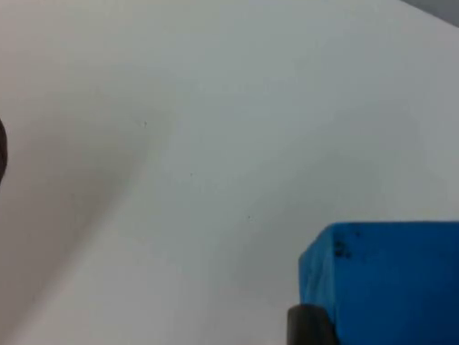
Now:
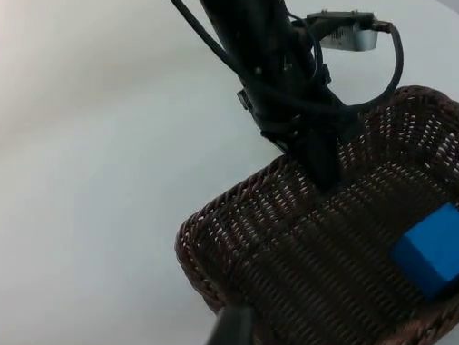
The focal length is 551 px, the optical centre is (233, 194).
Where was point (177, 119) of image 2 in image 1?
out of view
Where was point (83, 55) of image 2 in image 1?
out of view
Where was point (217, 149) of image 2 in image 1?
out of view
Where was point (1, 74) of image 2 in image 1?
out of view
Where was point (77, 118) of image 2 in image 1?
out of view
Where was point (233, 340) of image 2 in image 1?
on the gripper
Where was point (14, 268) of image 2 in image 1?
out of view
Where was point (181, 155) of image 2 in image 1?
out of view
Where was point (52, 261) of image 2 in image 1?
out of view
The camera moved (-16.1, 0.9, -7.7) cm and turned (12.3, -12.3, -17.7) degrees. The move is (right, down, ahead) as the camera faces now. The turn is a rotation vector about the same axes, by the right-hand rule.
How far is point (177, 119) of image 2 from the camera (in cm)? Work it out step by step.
Match in image 1: out of view, so can't triangulate
Estimated depth ≈ 61.3 cm
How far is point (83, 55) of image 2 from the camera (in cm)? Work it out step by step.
Match in image 1: out of view, so can't triangulate
Estimated depth ≈ 67.1 cm
